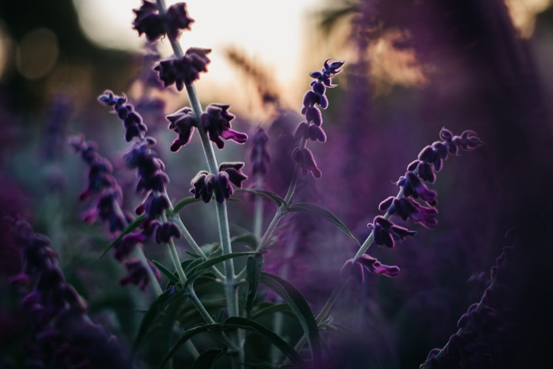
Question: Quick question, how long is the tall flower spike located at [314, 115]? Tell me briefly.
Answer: Somewhere around 0.089 metres.

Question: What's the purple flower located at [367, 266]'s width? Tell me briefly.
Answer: Just about 0.022 metres.

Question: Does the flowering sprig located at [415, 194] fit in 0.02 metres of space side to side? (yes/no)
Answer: No

